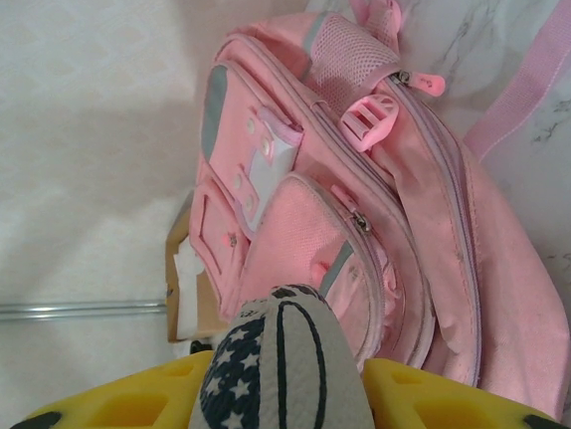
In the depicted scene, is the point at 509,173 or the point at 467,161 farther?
the point at 509,173

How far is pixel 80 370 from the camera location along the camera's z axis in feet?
2.985

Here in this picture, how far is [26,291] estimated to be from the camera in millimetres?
863

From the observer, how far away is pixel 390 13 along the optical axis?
1.105 feet

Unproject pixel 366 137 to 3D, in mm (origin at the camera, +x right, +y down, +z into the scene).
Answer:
(51, -48, 247)

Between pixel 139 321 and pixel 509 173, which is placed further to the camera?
pixel 139 321

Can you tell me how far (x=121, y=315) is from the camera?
1025 millimetres

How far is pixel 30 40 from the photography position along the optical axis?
17.05 inches

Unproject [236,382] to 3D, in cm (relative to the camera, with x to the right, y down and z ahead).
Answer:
(-0.8, 2.7, 6.3)

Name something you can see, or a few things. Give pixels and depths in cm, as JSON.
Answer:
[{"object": "starred pouch", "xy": [278, 369], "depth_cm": 6.5}, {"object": "bag", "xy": [393, 239], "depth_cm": 22.3}]

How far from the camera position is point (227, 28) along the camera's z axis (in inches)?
19.06

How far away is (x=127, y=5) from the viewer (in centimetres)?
43.2

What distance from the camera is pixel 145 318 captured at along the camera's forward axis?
3.454 ft

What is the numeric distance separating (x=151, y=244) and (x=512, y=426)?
84.4 centimetres

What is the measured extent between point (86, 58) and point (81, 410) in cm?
49.9

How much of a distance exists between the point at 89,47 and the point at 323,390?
510 mm

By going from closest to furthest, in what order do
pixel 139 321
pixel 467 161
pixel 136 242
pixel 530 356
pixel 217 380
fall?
pixel 217 380, pixel 530 356, pixel 467 161, pixel 136 242, pixel 139 321

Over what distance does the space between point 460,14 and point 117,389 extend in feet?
1.055
